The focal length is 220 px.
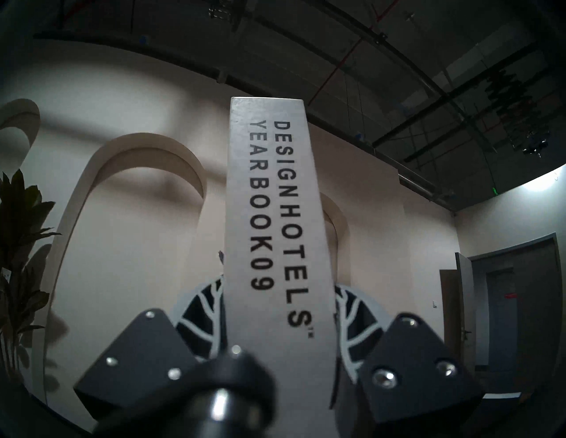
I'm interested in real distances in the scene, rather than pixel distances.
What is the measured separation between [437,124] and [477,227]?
5.782 ft

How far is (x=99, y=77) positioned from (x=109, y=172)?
82.5 centimetres

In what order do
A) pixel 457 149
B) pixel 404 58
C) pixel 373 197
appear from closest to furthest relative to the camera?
pixel 404 58, pixel 373 197, pixel 457 149

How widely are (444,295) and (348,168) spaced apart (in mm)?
2193

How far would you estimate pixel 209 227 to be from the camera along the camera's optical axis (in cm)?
141.3

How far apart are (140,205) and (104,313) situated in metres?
0.74

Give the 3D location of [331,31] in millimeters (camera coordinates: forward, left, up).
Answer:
(2216, -605, 2232)

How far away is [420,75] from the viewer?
4.908 ft

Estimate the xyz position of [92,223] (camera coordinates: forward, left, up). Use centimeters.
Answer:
(126.4, 123.9, -2.4)

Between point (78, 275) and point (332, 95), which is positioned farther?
point (332, 95)

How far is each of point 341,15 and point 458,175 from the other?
163.28 inches

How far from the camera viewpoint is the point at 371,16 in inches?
79.36

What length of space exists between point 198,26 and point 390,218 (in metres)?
3.22

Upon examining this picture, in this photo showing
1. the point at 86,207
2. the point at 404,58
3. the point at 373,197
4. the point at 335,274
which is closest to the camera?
the point at 86,207

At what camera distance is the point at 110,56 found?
1452mm

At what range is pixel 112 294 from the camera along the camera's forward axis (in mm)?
1196

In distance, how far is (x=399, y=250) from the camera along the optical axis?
7.099 feet

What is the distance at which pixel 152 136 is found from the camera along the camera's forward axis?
1464 millimetres

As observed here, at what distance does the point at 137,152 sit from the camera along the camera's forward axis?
1534mm

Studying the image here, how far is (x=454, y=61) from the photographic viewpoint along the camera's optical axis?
2.39 m

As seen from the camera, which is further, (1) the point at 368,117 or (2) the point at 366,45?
(1) the point at 368,117

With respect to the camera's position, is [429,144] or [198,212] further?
[429,144]

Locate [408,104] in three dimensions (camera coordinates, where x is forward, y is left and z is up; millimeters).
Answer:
(3070, -2009, 1823)
